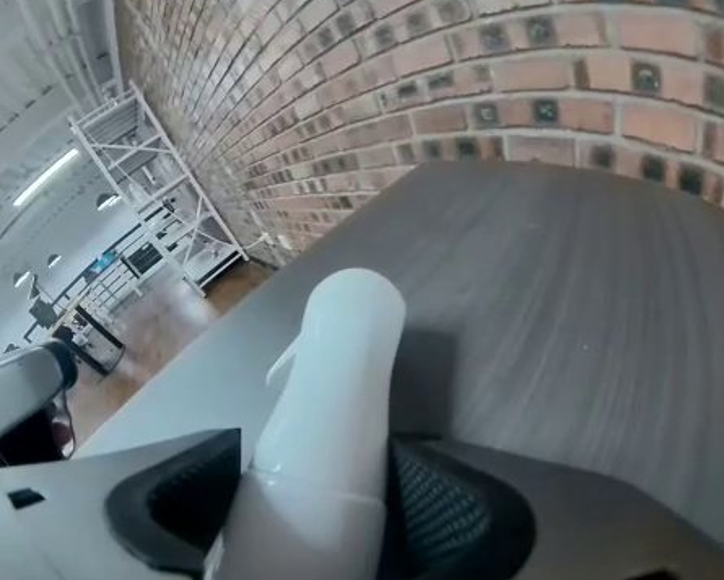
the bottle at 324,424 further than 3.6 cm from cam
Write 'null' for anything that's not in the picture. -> Yes.
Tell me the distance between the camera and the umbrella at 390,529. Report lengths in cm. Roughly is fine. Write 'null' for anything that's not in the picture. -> null
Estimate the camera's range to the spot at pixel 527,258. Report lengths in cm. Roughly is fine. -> About 18 cm.
